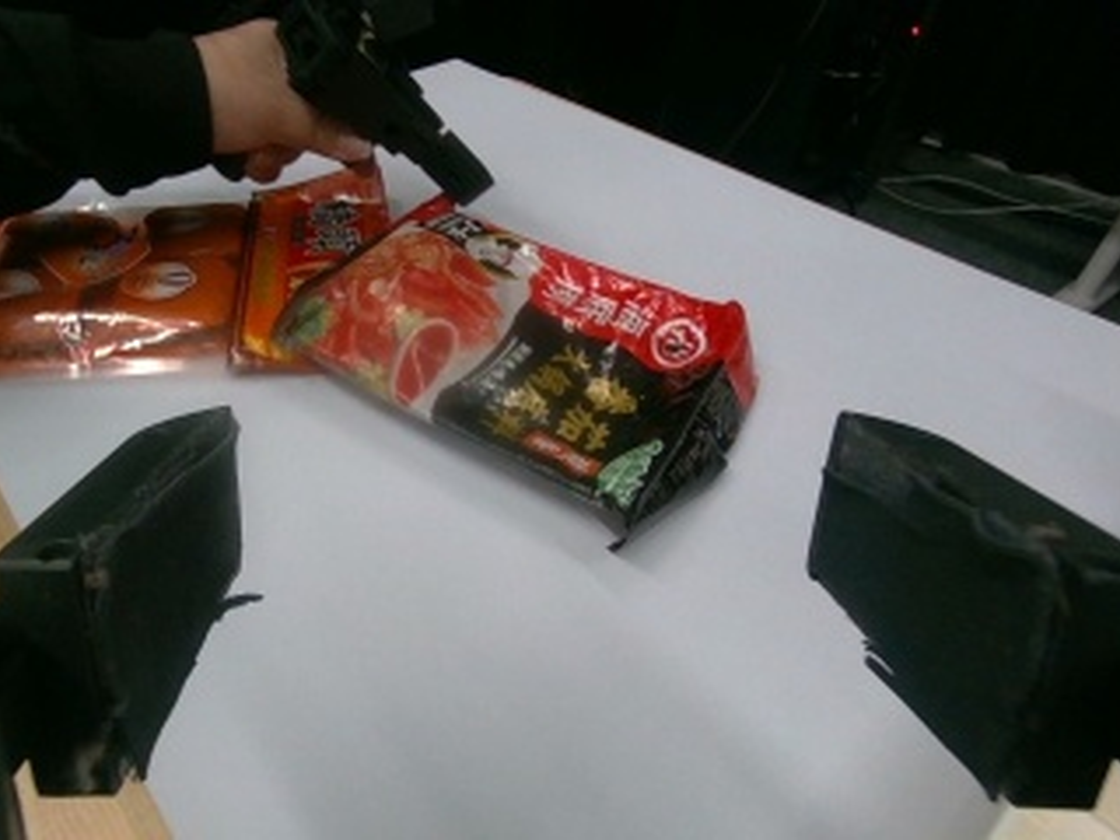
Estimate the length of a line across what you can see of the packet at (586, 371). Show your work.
True span ≈ 20.1 cm
Opposite edges: (377, 243), (723, 455)
Apparent span = √((723 - 377)² + (455 - 243)²) = 406 px
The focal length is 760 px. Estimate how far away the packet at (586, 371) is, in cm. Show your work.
Distance from the camera = focal length · true span / apparent span = 760 · 20.1 / 406 = 37.6 cm
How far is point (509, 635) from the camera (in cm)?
27.1
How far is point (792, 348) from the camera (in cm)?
39.0
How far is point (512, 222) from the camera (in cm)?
48.7
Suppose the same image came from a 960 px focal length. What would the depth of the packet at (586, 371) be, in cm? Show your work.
Distance from the camera = focal length · true span / apparent span = 960 · 20.1 / 406 = 47.5 cm
